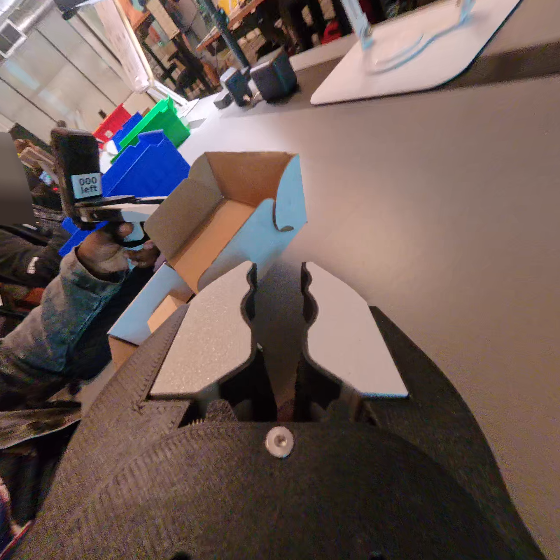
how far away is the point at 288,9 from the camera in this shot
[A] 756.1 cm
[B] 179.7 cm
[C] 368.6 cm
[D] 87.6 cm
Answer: B
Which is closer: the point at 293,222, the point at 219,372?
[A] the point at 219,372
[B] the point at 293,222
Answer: A
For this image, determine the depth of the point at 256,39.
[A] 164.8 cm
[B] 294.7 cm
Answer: B
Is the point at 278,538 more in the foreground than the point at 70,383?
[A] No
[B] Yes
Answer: B
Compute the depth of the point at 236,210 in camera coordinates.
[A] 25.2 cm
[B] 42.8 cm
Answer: A
